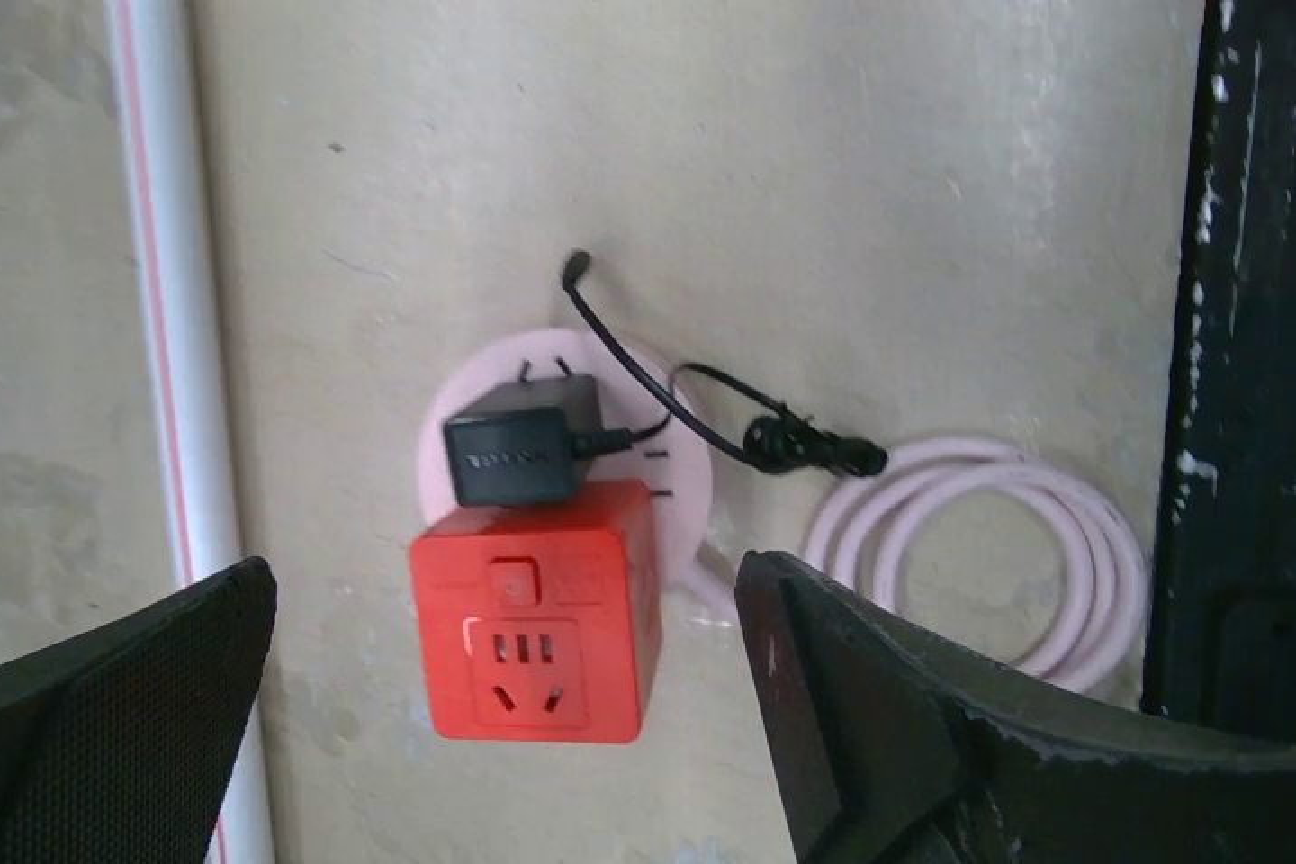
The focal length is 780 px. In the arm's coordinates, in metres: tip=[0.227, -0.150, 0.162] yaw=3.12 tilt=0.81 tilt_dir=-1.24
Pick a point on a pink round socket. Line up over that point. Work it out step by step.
Pink round socket: pixel (668, 459)
Going straight down, the gripper lands at: (611, 506)
Error right in the image ≈ 0.003 m
Error up in the image ≈ 0.007 m
Image right, in the arm's axes = (cos(yaw), sin(yaw)) = (cos(3.12), sin(3.12)) = (-1.000, 0.022)
Image up, in the arm's axes = (-sin(yaw), cos(yaw)) = (-0.022, -1.000)
Move = error right · image right + error up · image up = 0.003 · (-1.000, 0.022) + 0.007 · (-0.022, -1.000) = (-0.003, -0.007) m
New position = tip + move = (0.227, -0.150) + (-0.003, -0.007) = (0.224, -0.157) m
Distance to move = √((-0.003)² + (-0.007)²) = 0.008 m
Lined up before moving (within 0.02 m)? 0.008 < 0.02, so yes
